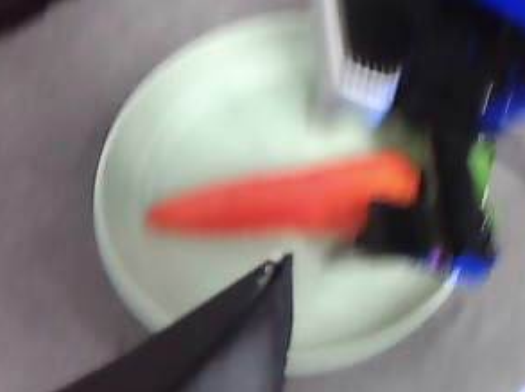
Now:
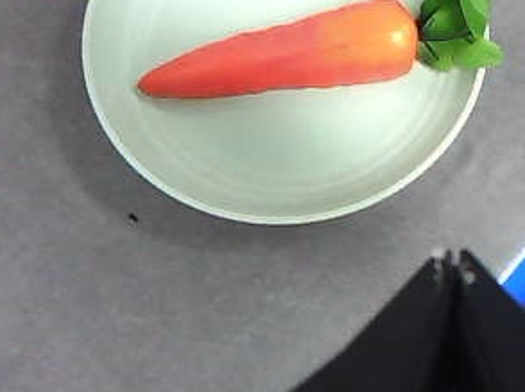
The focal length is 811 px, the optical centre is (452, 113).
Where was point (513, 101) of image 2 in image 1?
[504, 261]
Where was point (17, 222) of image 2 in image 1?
[3, 346]
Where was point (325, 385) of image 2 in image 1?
on the gripper
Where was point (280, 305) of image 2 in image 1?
out of view
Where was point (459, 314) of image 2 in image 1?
on the gripper
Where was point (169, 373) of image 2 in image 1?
out of view
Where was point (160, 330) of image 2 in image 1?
out of view
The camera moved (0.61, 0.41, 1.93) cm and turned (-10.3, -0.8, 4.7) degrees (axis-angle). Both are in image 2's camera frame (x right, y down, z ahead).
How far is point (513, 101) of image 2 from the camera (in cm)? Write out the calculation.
Same point in image 1: (504, 261)
Lens distortion: small
With the camera's turn undone = (504, 261) rotated by (10.3, 0.8, -4.7) degrees = (520, 109)
Parallax in y = 109 − 101 = 8 px, too small to triangulate
Depth ≈ 43.0 cm
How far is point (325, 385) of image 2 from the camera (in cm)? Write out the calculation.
Same point in image 1: it moves with the camera, so can't triangulate
Depth ≈ 8.8 cm
